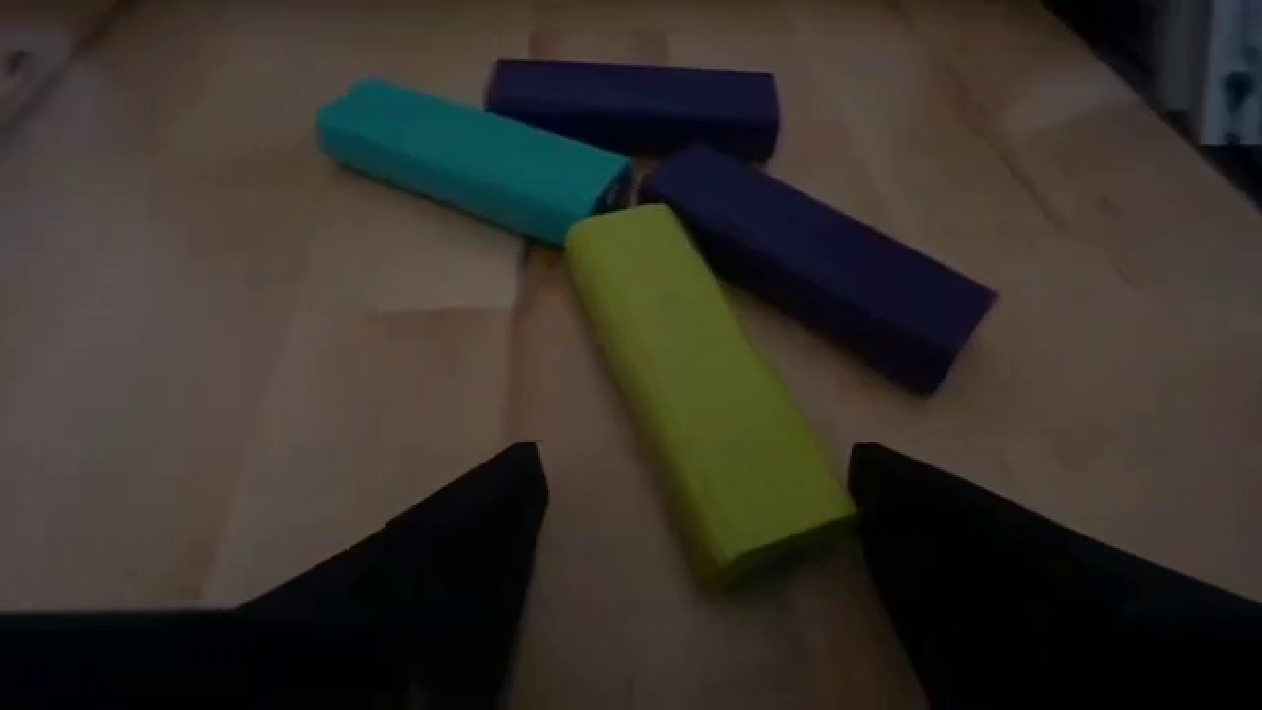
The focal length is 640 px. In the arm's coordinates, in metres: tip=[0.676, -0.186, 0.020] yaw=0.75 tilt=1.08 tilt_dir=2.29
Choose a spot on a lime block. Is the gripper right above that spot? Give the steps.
Lime block: at (702, 395)
Going straight down, the gripper lands at: (694, 471)
Error right in the image ≈ 0.000 m
Error up in the image ≈ 0.006 m
Image right, in the arm's axes = (cos(yaw), sin(yaw)) = (cos(0.75), sin(0.75)) = (0.732, 0.682)
Image up, in the arm's axes = (-sin(yaw), cos(yaw)) = (-0.682, 0.732)
Move = error right · image right + error up · image up = 0.000 · (0.732, 0.682) + 0.006 · (-0.682, 0.732) = (-0.004, 0.004) m
Goal = tip + move = (0.676, -0.186) + (-0.004, 0.004) = (0.672, -0.182) m
Length of the move = √((-0.004)² + 0.004²) = 0.006 m
Lined up (within 0.02 m)? 0.006 < 0.02, so yes
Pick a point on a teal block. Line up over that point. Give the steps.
Teal block: at (474, 160)
Going straight down, the gripper lands at: (694, 471)
Error right in the image ≈ -0.046 m
Error up in the image ≈ 0.069 m
Image right, in the arm's axes = (cos(yaw), sin(yaw)) = (cos(0.75), sin(0.75)) = (0.732, 0.682)
Image up, in the arm's axes = (-sin(yaw), cos(yaw)) = (-0.682, 0.732)
Move = error right · image right + error up · image up = -0.046 · (0.732, 0.682) + 0.069 · (-0.682, 0.732) = (-0.081, 0.019) m
Goal = tip + move = (0.676, -0.186) + (-0.081, 0.019) = (0.595, -0.167) m
Length of the move = √((-0.081)² + 0.019²) = 0.083 m
Lined up already (within 0.02 m)? 0.083 ≥ 0.02, so no
